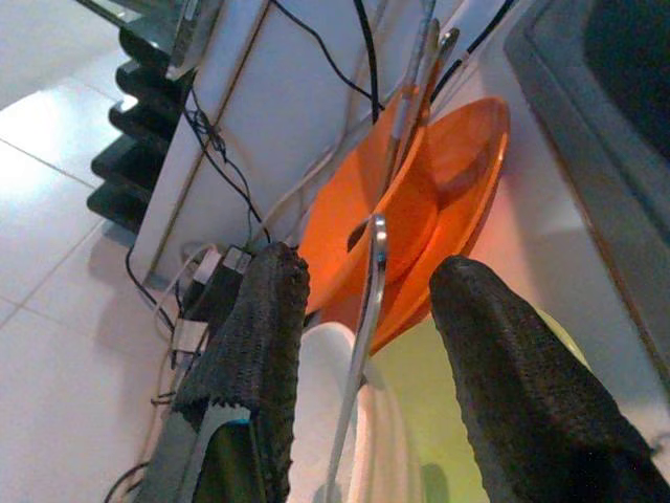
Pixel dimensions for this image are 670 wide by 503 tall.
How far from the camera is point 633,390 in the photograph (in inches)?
4.80

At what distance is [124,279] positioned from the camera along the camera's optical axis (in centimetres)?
71.9

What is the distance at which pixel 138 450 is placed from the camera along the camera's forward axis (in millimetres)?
593

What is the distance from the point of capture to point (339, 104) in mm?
443

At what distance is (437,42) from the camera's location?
24.1cm

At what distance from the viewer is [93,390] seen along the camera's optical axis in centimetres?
60.9

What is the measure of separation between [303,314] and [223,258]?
50.3 cm

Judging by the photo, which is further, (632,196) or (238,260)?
(238,260)

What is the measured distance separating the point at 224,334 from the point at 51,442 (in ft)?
2.11

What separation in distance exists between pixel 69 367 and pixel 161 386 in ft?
0.43

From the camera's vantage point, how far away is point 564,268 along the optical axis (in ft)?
0.56

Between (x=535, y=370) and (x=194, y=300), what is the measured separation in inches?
22.86

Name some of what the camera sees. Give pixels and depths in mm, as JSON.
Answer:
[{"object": "metal spoon", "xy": [361, 335], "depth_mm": 122}]

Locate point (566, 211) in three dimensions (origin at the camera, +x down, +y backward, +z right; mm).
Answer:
(-20, -187, 103)

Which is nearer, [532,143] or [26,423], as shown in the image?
[532,143]

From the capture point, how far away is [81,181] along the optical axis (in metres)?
0.80

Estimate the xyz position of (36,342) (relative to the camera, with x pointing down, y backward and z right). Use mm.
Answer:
(127, -611, -440)

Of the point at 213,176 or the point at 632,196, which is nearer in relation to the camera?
the point at 632,196
